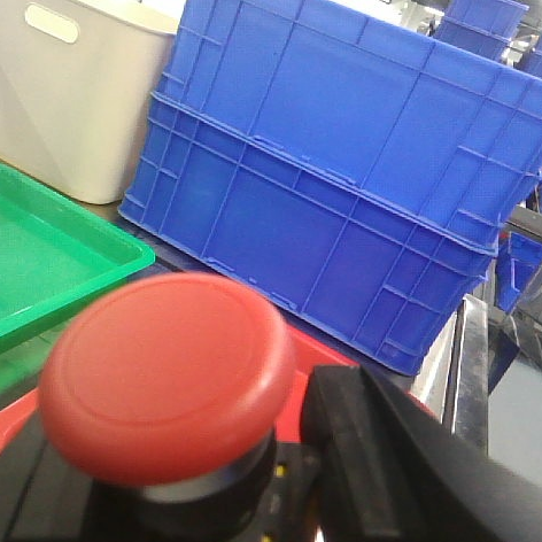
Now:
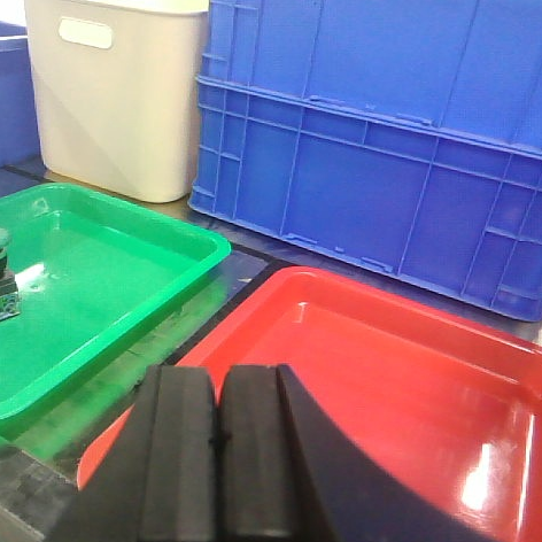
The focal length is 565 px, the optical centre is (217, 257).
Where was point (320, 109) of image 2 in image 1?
[262, 149]
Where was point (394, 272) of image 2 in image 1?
[297, 310]
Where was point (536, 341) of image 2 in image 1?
[408, 393]
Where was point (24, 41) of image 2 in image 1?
out of view
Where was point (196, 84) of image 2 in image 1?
[151, 98]
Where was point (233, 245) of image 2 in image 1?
[156, 257]
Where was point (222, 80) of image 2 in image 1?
[176, 101]
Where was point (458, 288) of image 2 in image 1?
[350, 335]
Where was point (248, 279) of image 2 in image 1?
hidden
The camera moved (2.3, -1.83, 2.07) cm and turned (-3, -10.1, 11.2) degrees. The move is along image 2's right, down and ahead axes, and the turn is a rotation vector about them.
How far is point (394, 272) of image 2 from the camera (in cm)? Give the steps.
Match in image 1: (297, 310)
Lens distortion: small
Corrected for the turn = (297, 310) rotated by (3, 10.1, -11.2) degrees = (408, 255)
Disparity in y = 255 - 272 = -17 px
Pixels from centre = 255 - 257 = -2 px
Depth = (focal length × move down - pixels from centre × move ahead) / disparity = (565 × (-1.83) - (-2) × 2.07) / (-17) = (-1033.95 - (-4.14)) / (-17) = -1029.81 / (-17) = 60.6 cm
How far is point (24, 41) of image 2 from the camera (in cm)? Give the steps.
Match in image 1: out of view, so can't triangulate
Depth ≈ 73.7 cm
